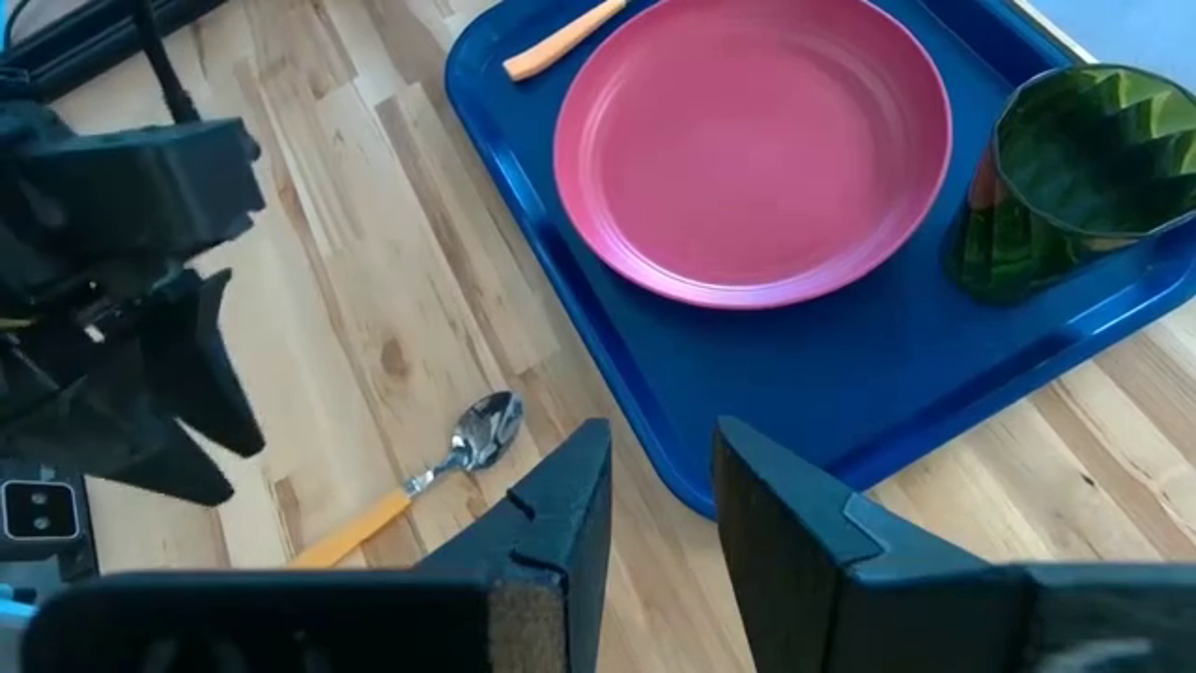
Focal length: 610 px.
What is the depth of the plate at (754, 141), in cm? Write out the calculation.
Actual span ≈ 24.9 cm
Opposite edges: (554, 154), (950, 154)
Apparent span = 950 − 554 = 396 px
Depth = focal length × actual span ÷ apparent span = 610 × 24.9 ÷ 396 = 38.4 cm
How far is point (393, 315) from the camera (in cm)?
44.4
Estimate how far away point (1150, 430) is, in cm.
32.9
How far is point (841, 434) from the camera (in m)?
0.358
